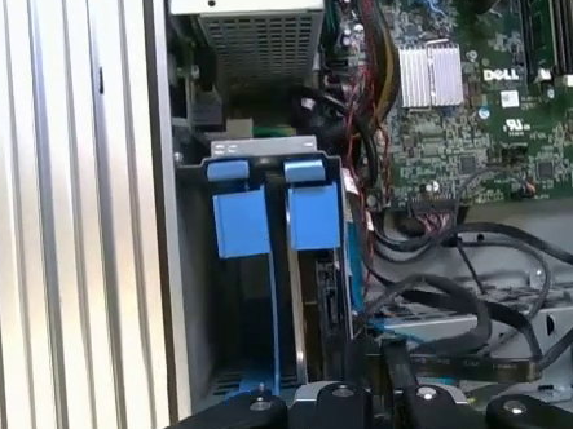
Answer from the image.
> Does the surface at (375,92) or the surface at (64,188) sit farther from the camera? Answer in a sentence.
Comparing the surface at (64,188) and the surface at (375,92), the more distant object is the surface at (64,188).
> Estimate depth: the surface at (128,355). Answer in a sentence.
The estimated depth of the surface at (128,355) from the camera is 0.364 meters.
> depth from camera for the surface at (349,75)
Answer in a sentence.
Seen from the camera, the surface at (349,75) lies at a depth of 0.350 meters.
> Looking at this photo, what's the depth of the surface at (56,89)? Answer in a sentence.
The surface at (56,89) lies at roughly 0.369 meters from the camera.
